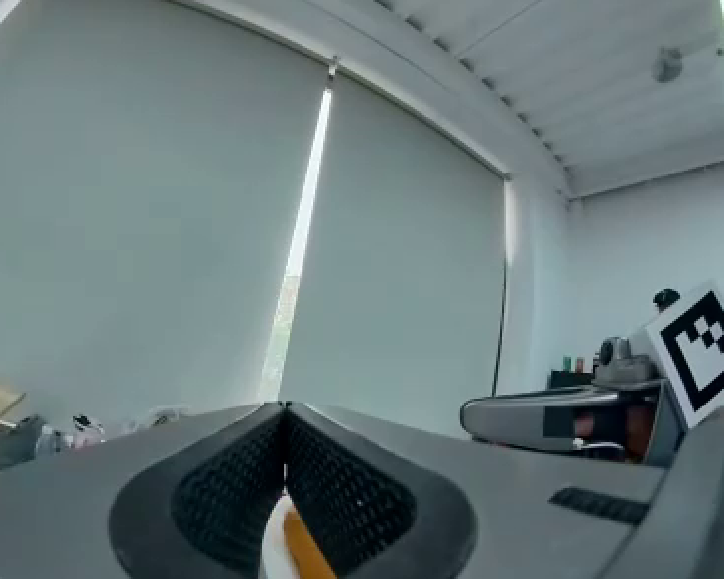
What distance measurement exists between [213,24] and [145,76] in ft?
1.637

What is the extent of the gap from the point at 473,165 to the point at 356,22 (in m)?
1.289

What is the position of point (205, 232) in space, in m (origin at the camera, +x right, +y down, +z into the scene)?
(-0.614, -0.219, 1.054)

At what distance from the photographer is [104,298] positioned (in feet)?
2.688

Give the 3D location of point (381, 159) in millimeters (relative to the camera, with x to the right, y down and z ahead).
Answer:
(131, -714, 1585)

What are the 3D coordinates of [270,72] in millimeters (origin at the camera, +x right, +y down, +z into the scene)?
(-412, -1096, 1217)

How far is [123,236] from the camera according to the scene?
2.815 feet

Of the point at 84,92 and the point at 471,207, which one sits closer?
the point at 84,92

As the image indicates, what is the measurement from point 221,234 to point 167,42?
39.03 inches

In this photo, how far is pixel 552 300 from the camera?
7.611ft

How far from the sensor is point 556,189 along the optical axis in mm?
2583

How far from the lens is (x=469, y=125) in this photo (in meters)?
1.910

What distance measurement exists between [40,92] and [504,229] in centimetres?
296.2

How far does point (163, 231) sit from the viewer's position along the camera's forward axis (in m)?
0.952

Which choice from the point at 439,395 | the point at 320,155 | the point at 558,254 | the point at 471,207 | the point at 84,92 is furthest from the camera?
the point at 558,254

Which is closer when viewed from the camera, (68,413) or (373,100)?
(68,413)

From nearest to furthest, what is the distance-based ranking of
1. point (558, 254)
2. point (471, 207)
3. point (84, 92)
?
point (84, 92) < point (471, 207) < point (558, 254)

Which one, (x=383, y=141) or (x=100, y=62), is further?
(x=383, y=141)

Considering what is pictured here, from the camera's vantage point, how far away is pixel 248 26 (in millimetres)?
1121

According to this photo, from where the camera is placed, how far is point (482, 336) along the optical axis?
2083 mm

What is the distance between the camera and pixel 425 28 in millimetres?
1452

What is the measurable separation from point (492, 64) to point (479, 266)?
1.359 meters

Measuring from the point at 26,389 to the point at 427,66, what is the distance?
254.4 cm
